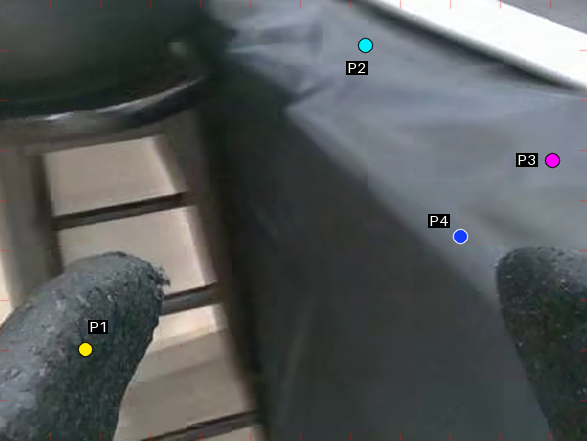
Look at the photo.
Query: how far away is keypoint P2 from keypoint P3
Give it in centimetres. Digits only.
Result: 18.8
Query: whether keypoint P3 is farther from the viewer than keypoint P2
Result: No
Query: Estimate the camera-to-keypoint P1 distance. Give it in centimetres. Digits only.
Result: 7.3
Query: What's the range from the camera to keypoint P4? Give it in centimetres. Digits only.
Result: 22.7
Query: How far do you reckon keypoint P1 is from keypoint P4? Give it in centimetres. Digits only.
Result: 18.0
